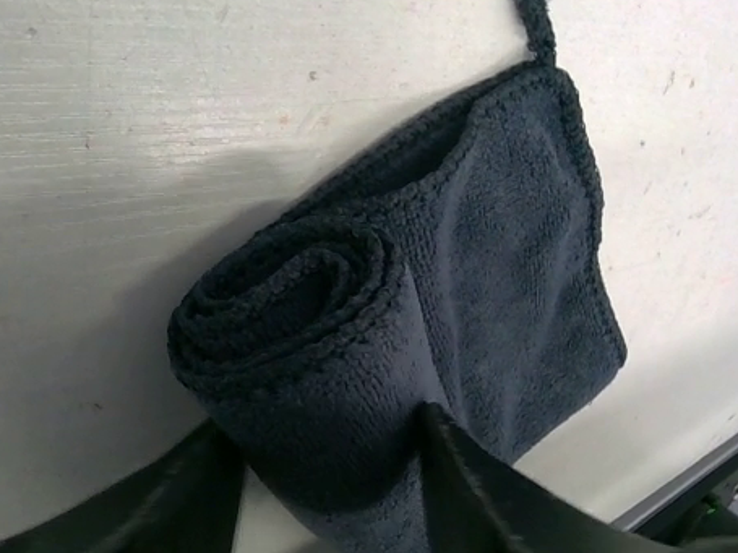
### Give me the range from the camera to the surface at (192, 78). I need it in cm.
11.1

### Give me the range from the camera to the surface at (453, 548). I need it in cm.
9.7

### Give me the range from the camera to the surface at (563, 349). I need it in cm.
21.5

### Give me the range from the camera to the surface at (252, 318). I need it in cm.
12.0

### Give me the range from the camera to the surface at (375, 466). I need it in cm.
13.5

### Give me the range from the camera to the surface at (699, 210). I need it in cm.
26.2

